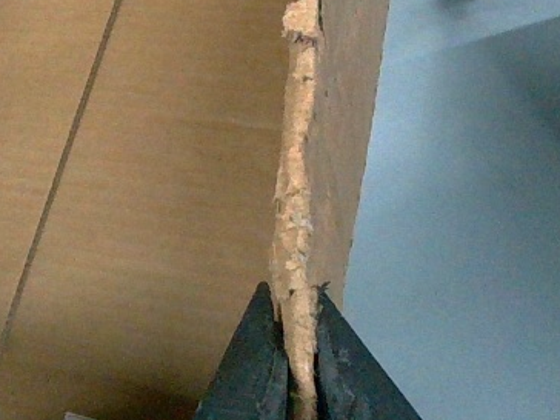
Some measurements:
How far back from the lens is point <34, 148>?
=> Estimated at 12.1 inches.
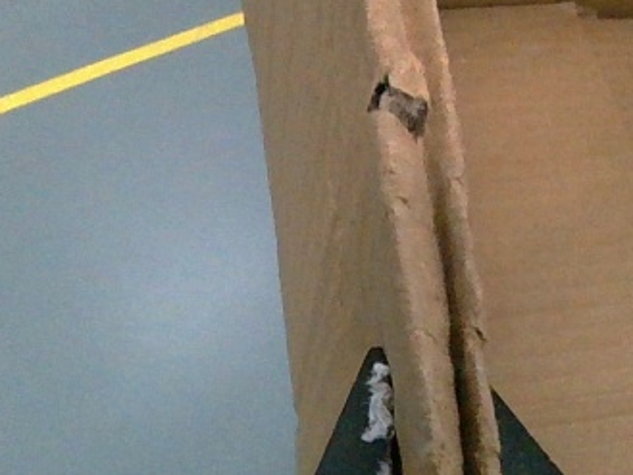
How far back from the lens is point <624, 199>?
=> Estimated at 12.4 inches.
